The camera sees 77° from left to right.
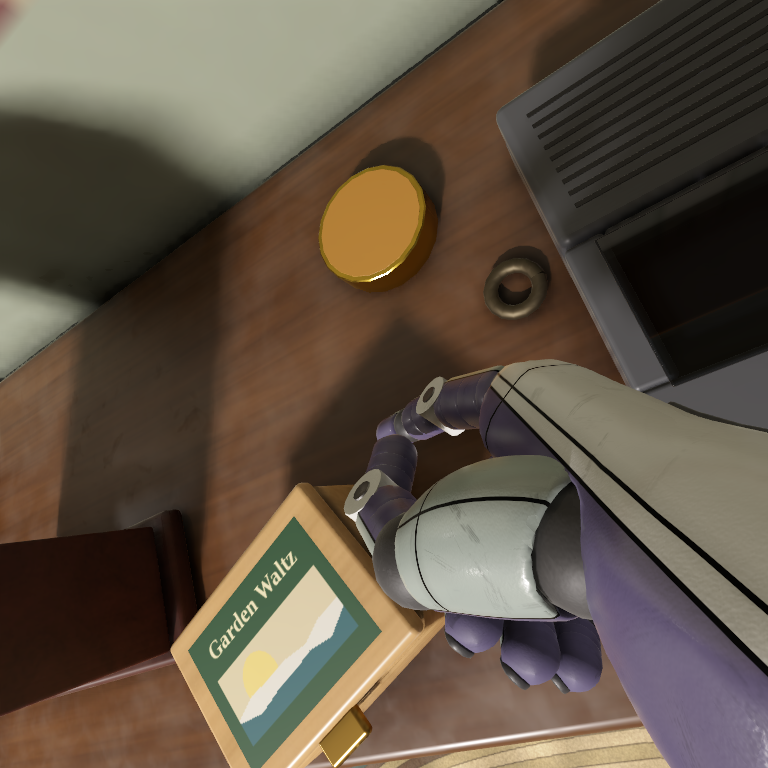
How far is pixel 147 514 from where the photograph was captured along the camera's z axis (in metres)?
0.451

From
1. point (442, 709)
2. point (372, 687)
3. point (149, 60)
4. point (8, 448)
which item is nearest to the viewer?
point (372, 687)

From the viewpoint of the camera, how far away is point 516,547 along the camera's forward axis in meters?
0.079

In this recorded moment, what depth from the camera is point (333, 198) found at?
0.372 metres

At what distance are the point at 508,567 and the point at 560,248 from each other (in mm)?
224

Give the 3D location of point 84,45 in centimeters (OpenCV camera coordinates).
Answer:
(-19.7, -22.2, 31.9)

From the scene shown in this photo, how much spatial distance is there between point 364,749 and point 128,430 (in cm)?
35.0

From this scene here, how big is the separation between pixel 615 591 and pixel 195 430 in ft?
1.400

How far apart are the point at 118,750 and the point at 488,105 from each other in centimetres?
60.8

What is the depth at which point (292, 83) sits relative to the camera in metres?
0.386

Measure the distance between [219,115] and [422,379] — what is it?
0.894 ft

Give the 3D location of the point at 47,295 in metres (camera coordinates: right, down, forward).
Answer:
(-0.363, -0.095, 0.523)

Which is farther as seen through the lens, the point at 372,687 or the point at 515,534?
the point at 372,687

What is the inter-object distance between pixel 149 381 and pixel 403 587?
44.3 centimetres

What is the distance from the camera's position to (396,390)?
34.9 centimetres

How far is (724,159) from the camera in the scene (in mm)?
225

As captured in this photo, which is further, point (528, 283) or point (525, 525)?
point (528, 283)

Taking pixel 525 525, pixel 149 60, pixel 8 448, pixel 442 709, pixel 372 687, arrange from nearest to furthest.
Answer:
1. pixel 525 525
2. pixel 372 687
3. pixel 442 709
4. pixel 149 60
5. pixel 8 448

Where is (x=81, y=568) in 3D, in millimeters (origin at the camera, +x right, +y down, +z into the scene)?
(-219, 134, 352)

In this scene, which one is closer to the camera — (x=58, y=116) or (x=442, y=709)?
(x=442, y=709)

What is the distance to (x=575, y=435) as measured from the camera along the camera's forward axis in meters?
0.085

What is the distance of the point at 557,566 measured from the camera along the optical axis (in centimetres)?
7.5

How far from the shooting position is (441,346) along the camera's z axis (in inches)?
13.31
